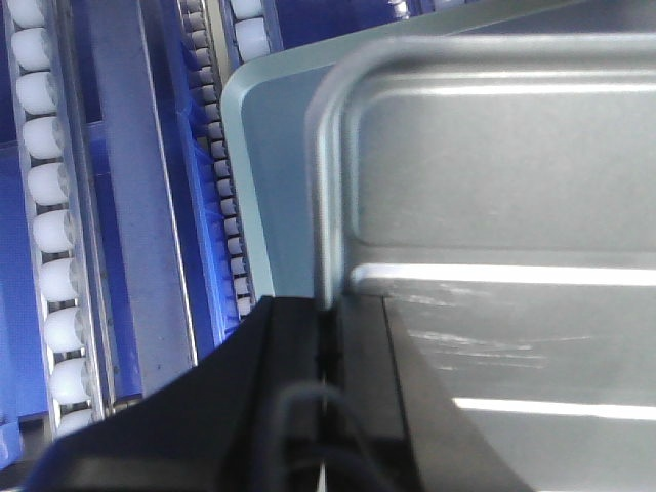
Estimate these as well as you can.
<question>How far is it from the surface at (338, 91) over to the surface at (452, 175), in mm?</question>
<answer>Estimated: 35 mm.</answer>
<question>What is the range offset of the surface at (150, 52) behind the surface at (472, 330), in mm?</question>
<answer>Roughly 195 mm.</answer>
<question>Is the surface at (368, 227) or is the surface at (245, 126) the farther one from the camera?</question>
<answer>The surface at (245, 126) sits farther back.</answer>
